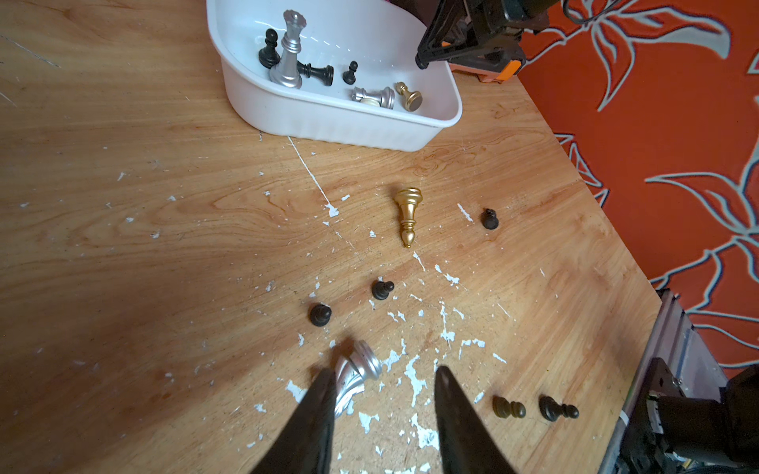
* **the dark pawn at 267,55 offset from gripper (L/R):** Left by 11.8 cm.
* **fingertip plane to the dark pawn at 267,55:** 25.1 cm.
* **the dark pawn at 267,55 vertical offset from gripper line, tool frame:** Up by 11.4 cm.
